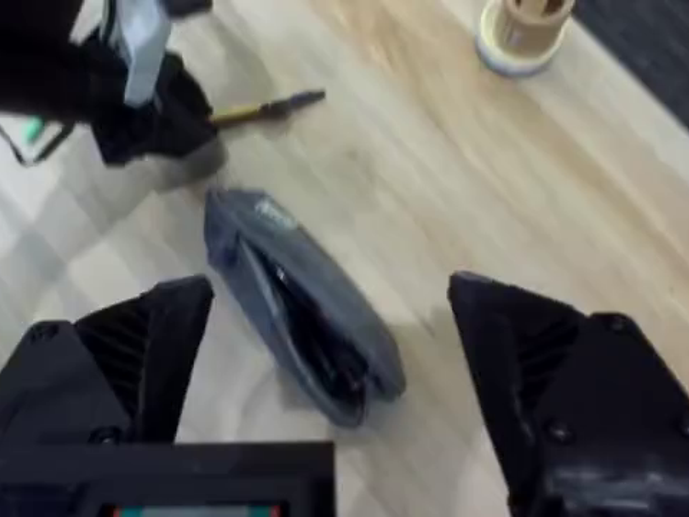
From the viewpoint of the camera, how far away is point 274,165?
0.509 m

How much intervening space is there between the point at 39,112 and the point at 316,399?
0.297m

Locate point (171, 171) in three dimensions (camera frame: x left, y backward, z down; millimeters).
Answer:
(170, -508, -85)

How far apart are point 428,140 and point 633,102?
0.663ft

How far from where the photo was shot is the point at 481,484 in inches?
18.43

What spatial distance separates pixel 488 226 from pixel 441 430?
0.630ft

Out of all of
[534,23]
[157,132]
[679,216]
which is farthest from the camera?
[679,216]

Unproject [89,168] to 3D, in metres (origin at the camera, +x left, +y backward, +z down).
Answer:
(0.252, -0.509, -0.089)

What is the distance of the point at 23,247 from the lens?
49.8 cm

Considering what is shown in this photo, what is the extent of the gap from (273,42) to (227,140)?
4.41 inches

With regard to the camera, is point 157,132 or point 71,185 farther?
point 71,185

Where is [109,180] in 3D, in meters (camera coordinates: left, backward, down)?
(0.231, -0.507, -0.077)

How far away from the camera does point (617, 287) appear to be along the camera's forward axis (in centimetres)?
49.1

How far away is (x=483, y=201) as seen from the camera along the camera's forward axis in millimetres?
503

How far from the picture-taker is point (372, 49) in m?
0.525

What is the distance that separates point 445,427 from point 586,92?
348 mm

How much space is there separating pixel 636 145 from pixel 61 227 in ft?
1.838

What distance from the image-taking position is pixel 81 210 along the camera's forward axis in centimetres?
50.3

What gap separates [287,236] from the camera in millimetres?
429

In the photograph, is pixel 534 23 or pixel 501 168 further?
pixel 501 168

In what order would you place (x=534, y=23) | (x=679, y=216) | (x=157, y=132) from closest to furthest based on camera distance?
1. (x=157, y=132)
2. (x=534, y=23)
3. (x=679, y=216)

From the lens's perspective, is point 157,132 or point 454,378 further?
point 454,378

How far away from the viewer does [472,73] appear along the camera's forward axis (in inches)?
20.51
